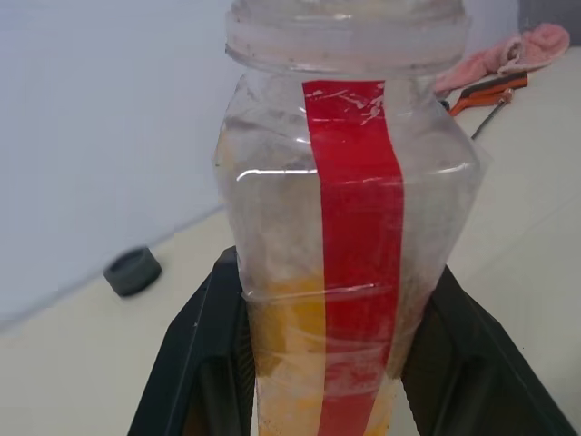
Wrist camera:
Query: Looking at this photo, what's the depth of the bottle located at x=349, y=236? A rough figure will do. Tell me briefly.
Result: Somewhere near 58 mm.
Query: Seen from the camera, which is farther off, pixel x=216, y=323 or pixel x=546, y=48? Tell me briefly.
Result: Farther: pixel x=546, y=48
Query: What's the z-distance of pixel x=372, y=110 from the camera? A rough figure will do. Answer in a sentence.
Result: The depth is 62 mm.
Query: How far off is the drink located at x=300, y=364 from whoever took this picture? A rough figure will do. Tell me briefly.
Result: 69 mm or so.
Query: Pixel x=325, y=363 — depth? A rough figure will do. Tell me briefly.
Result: Approximately 68 mm.
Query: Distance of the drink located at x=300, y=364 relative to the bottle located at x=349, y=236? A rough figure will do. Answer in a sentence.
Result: My estimate is 28 mm.
